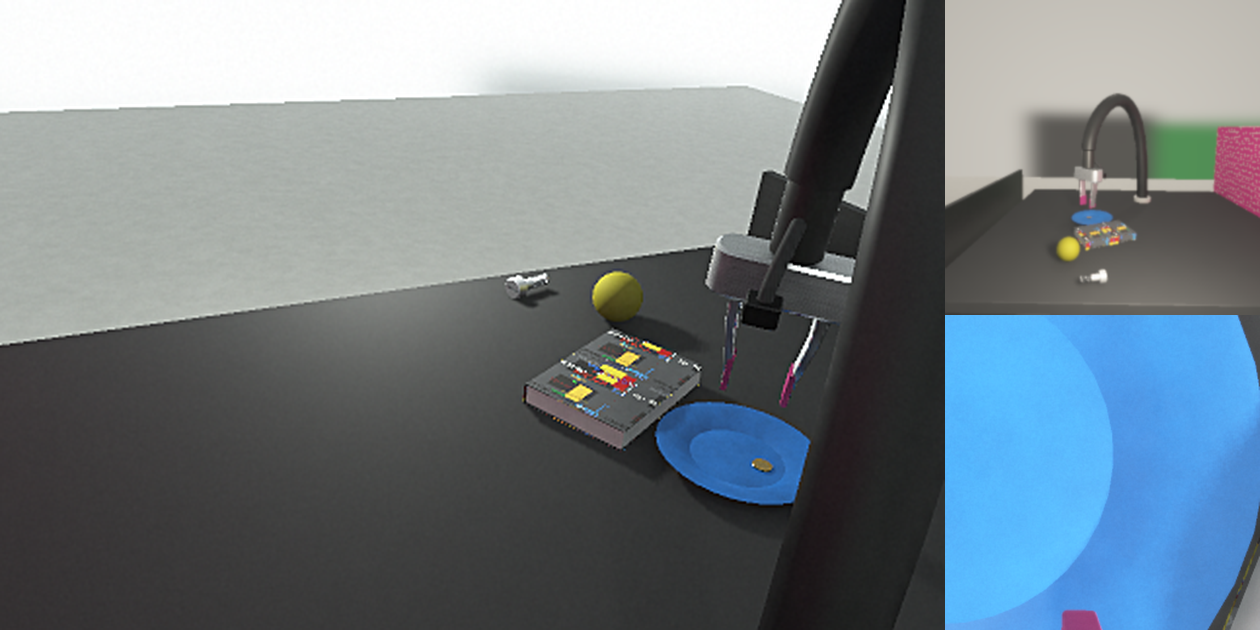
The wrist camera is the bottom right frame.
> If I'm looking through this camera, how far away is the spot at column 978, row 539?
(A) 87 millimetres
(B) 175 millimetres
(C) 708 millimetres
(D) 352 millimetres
B
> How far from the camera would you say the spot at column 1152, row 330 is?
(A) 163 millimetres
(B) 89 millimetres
A
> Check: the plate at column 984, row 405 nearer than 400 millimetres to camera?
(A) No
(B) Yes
B
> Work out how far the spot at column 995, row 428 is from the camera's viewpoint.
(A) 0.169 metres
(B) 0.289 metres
A
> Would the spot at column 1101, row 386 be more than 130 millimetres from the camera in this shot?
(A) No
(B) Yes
B
